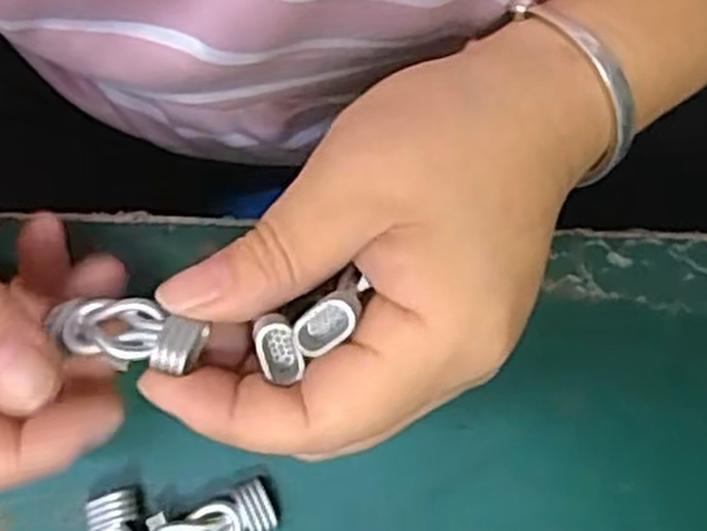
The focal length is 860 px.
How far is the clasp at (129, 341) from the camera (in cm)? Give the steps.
Endpoints: (47, 320), (208, 342)
Real size ≈ 3.8 cm
Size in pixels = sqrt((208 - 47)^2 + (342 - 320)^2) = 162 px
Depth = focal length * real size / size in pixels = 860 * 3.8 / 162 = 20.2 cm
